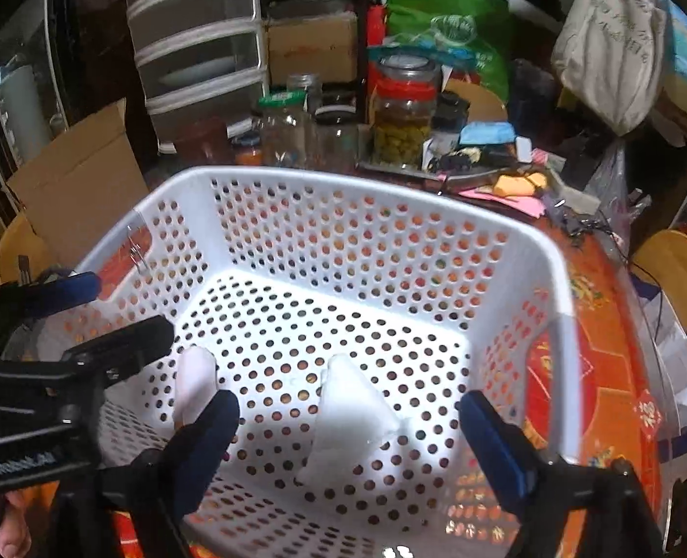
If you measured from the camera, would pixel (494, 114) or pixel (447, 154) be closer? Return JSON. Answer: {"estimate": "pixel (447, 154)"}
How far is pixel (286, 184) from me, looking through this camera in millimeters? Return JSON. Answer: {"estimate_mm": 216}
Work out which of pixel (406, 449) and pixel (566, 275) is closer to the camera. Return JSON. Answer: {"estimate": "pixel (566, 275)"}
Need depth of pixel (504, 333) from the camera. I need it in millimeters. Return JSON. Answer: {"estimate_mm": 184}
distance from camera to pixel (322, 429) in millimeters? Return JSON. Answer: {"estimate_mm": 175}
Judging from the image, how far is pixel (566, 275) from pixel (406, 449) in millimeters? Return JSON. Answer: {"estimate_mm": 152}
